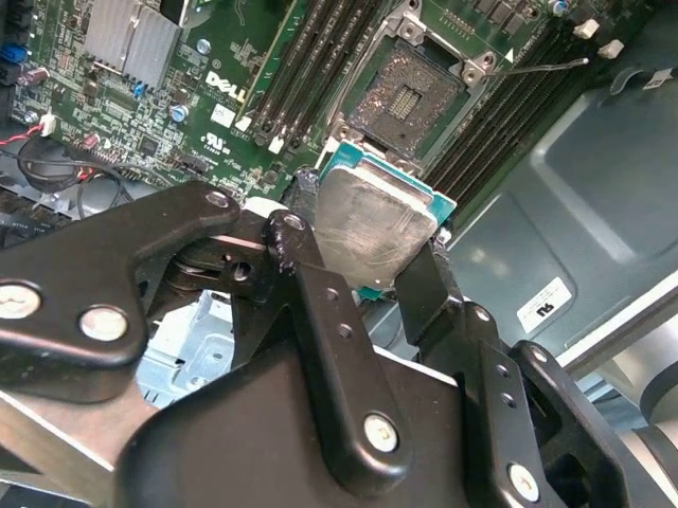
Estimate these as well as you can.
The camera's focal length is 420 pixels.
Query: depth check: the surface at <451, 354> beyond the surface at <52, 70>?
Options: Yes | No
Result: No
Query: Let me know the depth of the surface at <548, 72>.
Options: 25cm | 4cm | 14cm | 7cm
Result: 25cm
Query: Need to know the nearer one: the surface at <568, 241> or the surface at <403, 428>.
Options: the surface at <403, 428> | the surface at <568, 241>
Result: the surface at <403, 428>
Query: I'd like the distance from the camera to the surface at <537, 201>.
Options: 52cm | 26cm
Result: 26cm
Query: From this vantage point, how far off is the surface at <282, 75>?
Options: 53cm | 239cm | 25cm | 113cm
Result: 25cm
Query: Please estimate how far the surface at <403, 428> lies from the surface at <451, 354>.
Options: 5cm | 3cm | 8cm | 12cm
Result: 5cm
